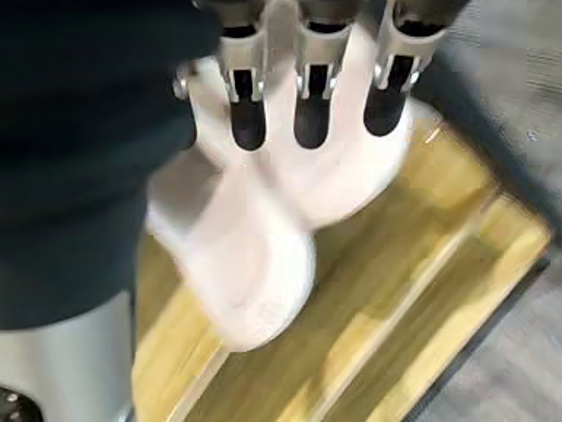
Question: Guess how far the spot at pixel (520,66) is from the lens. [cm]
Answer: 74.0 cm.

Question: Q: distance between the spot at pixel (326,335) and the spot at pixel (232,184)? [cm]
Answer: 21.3 cm.

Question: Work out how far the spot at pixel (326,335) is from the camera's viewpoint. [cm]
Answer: 46.4 cm.

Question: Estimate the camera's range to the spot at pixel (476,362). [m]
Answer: 0.638 m.

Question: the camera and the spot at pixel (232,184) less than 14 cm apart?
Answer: No.

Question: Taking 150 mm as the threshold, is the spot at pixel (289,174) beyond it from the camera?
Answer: Yes.

